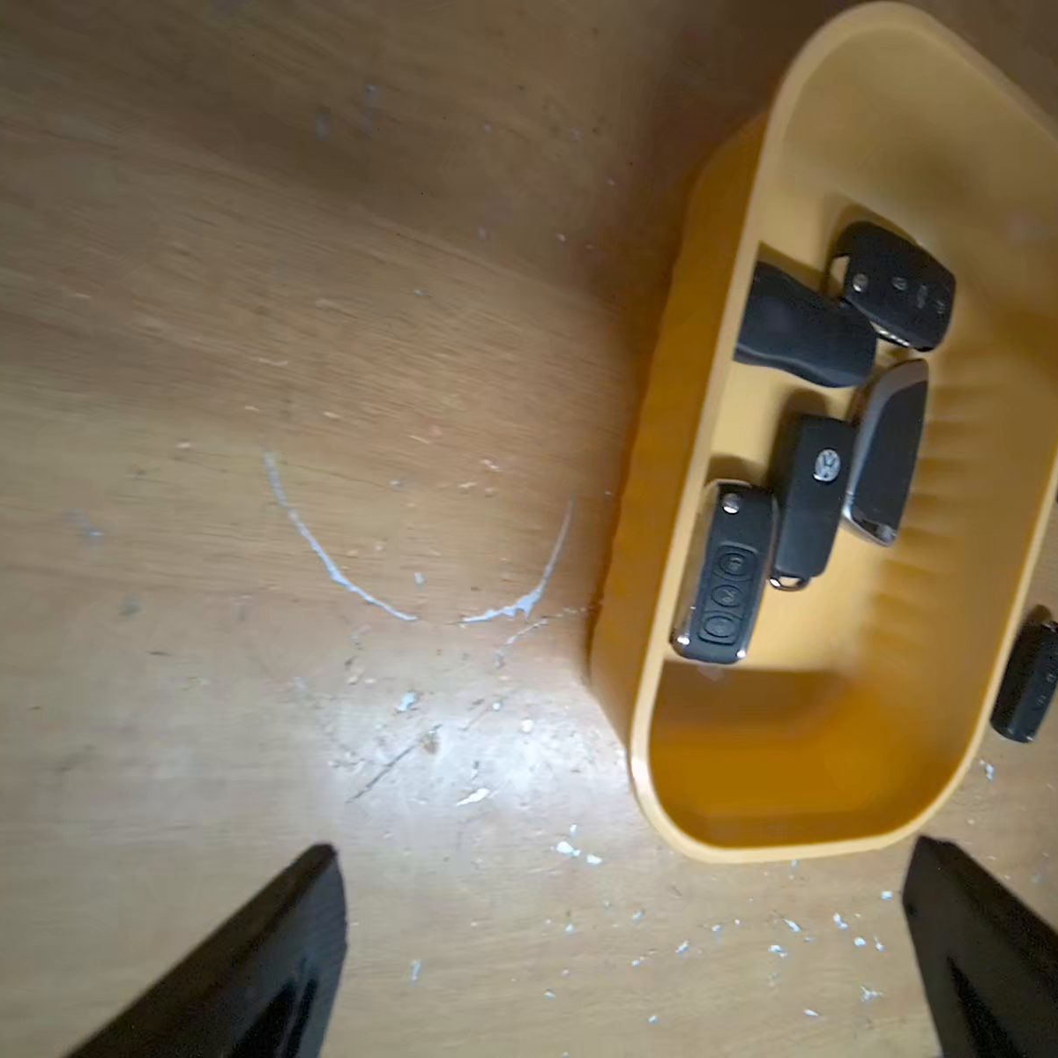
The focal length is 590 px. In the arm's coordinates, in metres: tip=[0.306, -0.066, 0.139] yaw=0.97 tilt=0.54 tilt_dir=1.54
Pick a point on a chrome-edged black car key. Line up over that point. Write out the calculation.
Chrome-edged black car key: at (889, 416)
Spot straight below the gripper: (452, 620)
Gap right in the picture ≈ 0.189 m
Gap up in the picture ≈ 0.066 m
Picture right, in the arm's axes = (cos(yaw), sin(yaw)) = (cos(0.97), sin(0.97)) = (0.565, 0.825)
Picture up, in the arm's axes = (-sin(yaw), cos(yaw)) = (-0.825, 0.565)
Move = gap right * picture right + gap up * picture up = 0.189 * (0.565, 0.825) + 0.066 * (-0.825, 0.565) = (0.052, 0.193) m
Goal = tip + move = (0.306, -0.066) + (0.052, 0.193) = (0.358, 0.127) m
Length of the move = sqrt(0.052^2 + 0.193^2) = 0.200 m
Lined up already (within 0.02 m)? 0.200 >= 0.02, so no
